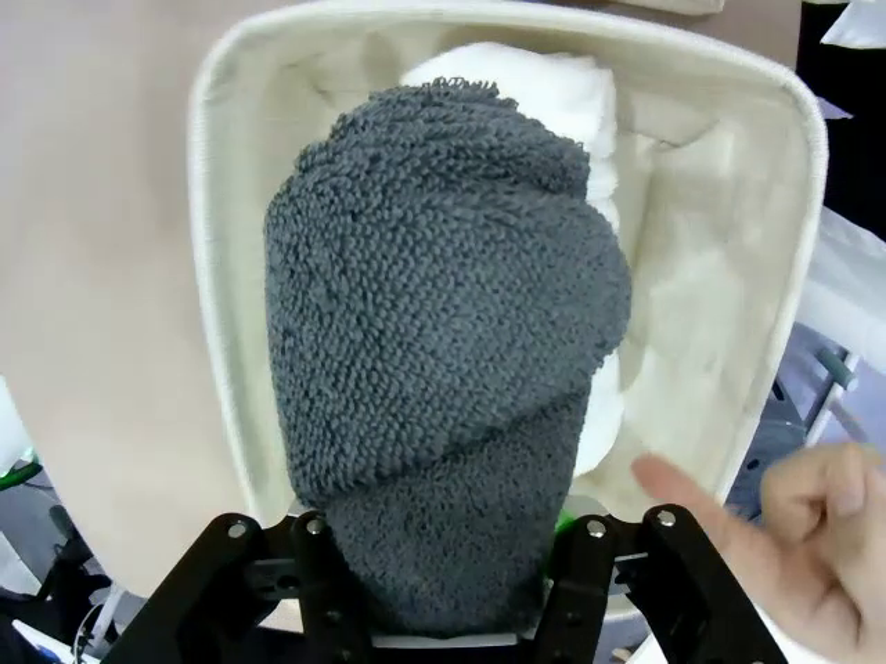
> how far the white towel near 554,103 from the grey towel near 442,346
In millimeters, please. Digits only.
118
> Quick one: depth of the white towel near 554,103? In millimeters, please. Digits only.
157
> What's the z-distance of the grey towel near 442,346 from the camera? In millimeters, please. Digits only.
83
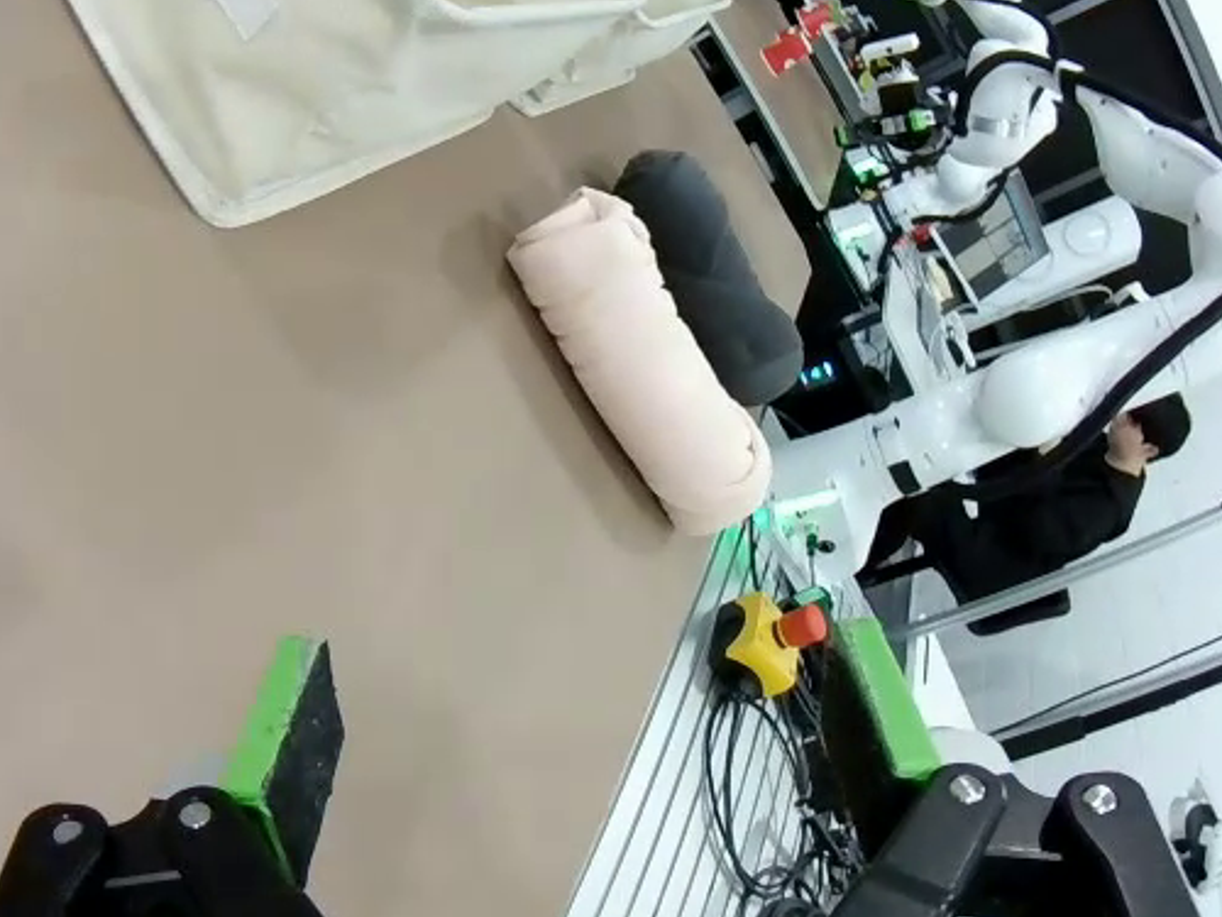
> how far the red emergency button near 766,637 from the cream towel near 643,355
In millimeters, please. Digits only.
427
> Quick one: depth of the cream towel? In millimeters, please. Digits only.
497
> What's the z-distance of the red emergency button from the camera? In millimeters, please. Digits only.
812
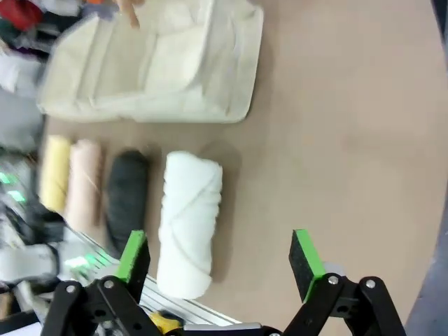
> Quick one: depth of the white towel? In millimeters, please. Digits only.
343
